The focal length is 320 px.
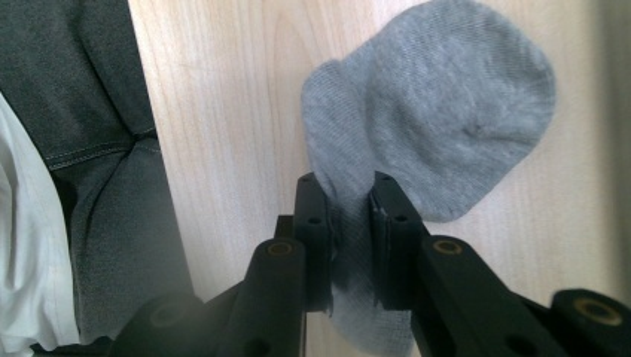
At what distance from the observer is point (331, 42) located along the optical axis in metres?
0.136

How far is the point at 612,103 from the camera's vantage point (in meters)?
0.121

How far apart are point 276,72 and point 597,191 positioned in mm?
139

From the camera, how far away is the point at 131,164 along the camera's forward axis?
28.5 cm

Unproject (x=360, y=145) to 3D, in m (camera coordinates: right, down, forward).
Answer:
(0.014, -0.010, 0.098)

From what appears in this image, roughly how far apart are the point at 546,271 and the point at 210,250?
0.149 m

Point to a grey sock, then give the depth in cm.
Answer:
(439, 112), 10.9 cm

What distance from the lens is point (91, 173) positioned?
0.273 m

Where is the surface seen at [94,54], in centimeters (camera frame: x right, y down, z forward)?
(-16.6, -9.4, 24.2)

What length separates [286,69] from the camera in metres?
0.140

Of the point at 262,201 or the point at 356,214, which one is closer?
the point at 356,214

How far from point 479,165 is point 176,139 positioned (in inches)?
5.13

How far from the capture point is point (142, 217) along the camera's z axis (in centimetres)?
26.3

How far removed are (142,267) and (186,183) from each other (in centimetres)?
14.6

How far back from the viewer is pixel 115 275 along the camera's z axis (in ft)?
0.843

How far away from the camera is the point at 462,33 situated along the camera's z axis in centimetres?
10.9

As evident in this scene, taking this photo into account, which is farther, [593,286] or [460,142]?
[593,286]

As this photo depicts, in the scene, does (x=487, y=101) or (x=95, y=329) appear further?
(x=95, y=329)
